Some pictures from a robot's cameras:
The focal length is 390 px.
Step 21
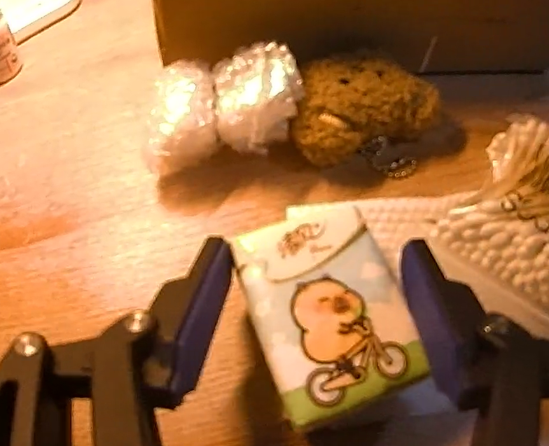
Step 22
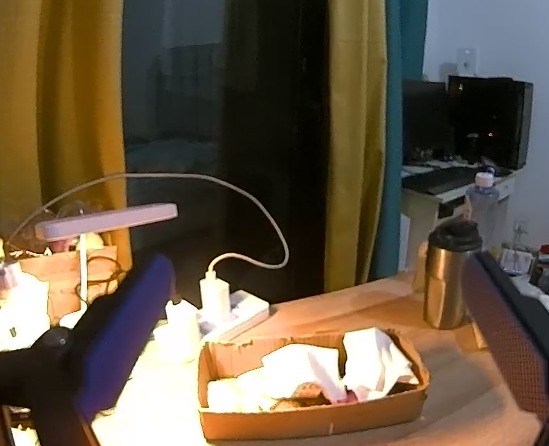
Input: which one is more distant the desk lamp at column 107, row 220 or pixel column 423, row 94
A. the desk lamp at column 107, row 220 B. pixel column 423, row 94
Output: B. pixel column 423, row 94
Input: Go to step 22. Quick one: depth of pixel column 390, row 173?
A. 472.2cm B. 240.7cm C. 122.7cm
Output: C. 122.7cm
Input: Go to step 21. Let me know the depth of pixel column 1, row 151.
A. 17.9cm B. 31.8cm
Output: A. 17.9cm
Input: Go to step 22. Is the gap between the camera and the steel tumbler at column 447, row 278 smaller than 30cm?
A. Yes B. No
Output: B. No
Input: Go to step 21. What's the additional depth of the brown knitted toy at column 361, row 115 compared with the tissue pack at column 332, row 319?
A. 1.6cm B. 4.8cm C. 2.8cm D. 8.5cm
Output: B. 4.8cm
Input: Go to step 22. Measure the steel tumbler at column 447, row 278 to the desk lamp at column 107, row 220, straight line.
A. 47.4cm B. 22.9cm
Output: A. 47.4cm
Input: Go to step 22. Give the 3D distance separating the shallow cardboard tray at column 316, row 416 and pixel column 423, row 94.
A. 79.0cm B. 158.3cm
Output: B. 158.3cm
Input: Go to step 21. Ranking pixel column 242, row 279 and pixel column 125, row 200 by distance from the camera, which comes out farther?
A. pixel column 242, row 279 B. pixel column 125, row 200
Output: B. pixel column 125, row 200
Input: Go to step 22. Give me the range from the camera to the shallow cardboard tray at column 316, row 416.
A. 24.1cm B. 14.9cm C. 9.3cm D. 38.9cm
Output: D. 38.9cm
